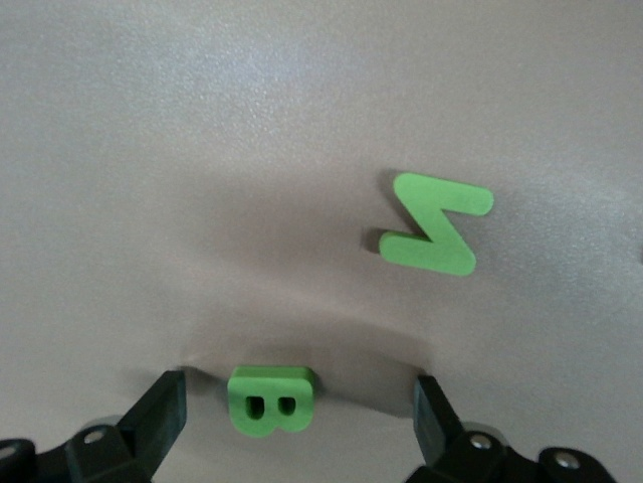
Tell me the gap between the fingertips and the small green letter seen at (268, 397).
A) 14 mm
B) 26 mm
B)
